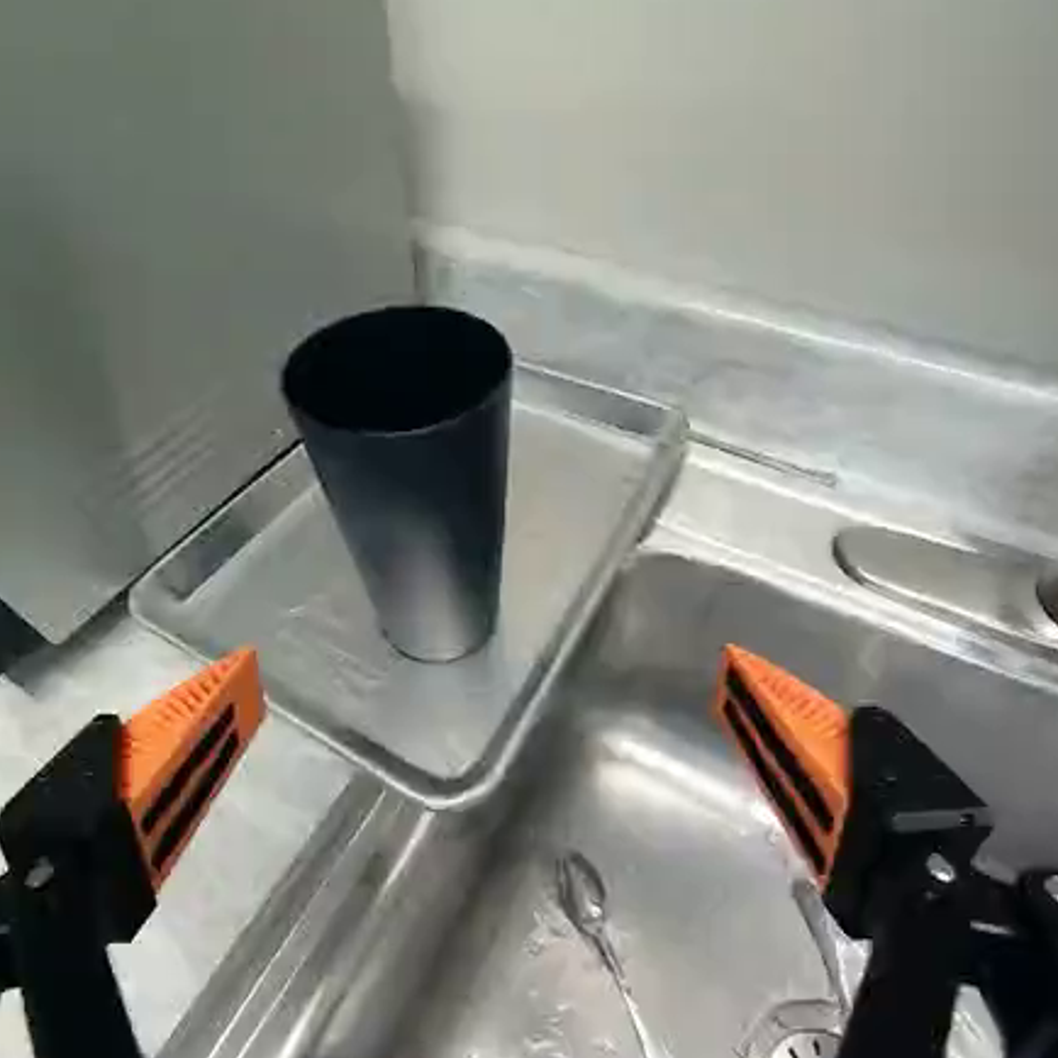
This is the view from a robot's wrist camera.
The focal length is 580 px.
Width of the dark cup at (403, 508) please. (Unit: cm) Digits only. 7.5
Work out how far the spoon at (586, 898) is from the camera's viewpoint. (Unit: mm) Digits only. 423
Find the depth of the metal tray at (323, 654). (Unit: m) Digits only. 0.322
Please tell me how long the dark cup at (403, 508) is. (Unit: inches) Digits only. 6.2
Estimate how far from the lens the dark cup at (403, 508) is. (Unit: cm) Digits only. 22.1
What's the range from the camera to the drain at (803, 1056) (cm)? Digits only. 37.4
